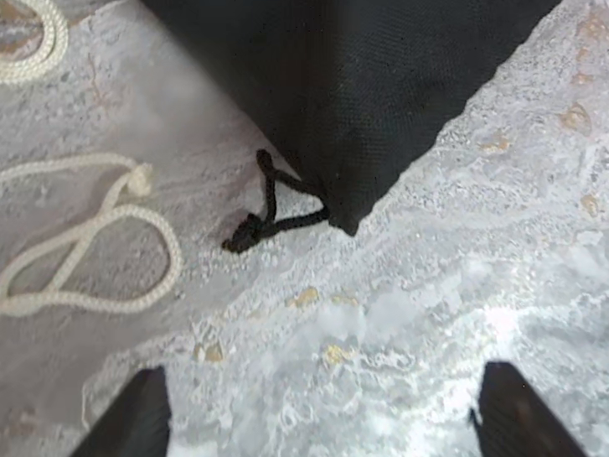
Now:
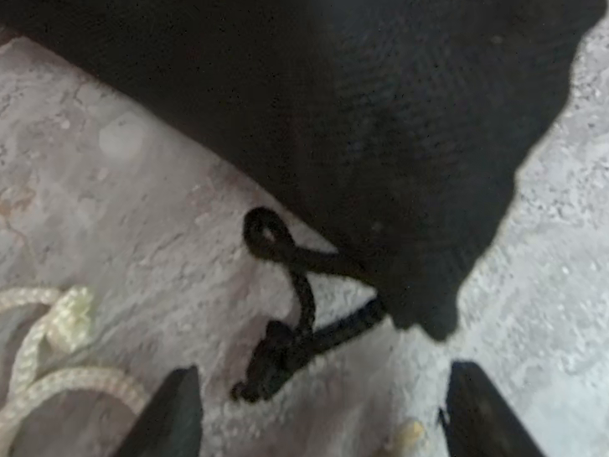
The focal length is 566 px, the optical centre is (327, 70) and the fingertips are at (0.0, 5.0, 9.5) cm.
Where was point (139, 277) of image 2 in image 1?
[178, 167]
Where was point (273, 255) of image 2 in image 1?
[274, 174]
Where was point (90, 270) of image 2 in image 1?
[151, 154]
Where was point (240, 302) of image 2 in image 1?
[233, 198]
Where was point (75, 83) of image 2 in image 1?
[162, 39]
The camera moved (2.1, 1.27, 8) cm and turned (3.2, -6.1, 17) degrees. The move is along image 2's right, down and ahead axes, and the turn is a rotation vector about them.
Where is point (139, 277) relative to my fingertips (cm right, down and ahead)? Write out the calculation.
In image 1: (178, 167)
Lens distortion: small
Without the rotation = (178, 167) rotated by (-3.2, 6.1, -17) degrees = (278, 228)
Shift in x = 278 − 139 = 139 px
Pixels from centre = 278 − 327 = -49 px
Depth = (focal length × move right − pixels from centre × move ahead) / shift = (566 × 2.1 − (-49) × 8) / 139 = (1188.6 − (-392)) / 139 = 1580.6 / 139 = 11.4 cm
Right of the camera ≈ -3.8 cm
Down from the camera ≈ 3.9 cm
Offset = (right, down, depth) − fingertips = (-3.8, 3.9, 11.4) − (0.0, 5.0, 9.5) = (-3.8, -1.1, 1.9) cm
Between the fingers? no
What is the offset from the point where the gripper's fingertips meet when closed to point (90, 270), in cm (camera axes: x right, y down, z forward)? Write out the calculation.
In image 1: (151, 154)
Lens distortion: small
Without the rotation = (151, 154) rotated by (-3.2, 6.1, -17) degrees = (249, 222)
Shift in x = 249 − 90 = 159 px
Pixels from centre = 249 − 327 = -78 px
Depth = (focal length × move right − pixels from centre × move ahead) / shift = (566 × 2.1 − (-78) × 8) / 159 = (1188.6 − (-624)) / 159 = 1812.6 / 159 = 11.4 cm
Right of the camera ≈ -4.8 cm
Down from the camera ≈ 3.8 cm
Offset = (right, down, depth) − fingertips = (-4.8, 3.8, 11.4) − (0.0, 5.0, 9.5) = (-4.8, -1.2, 1.9) cm
Between the fingers? no
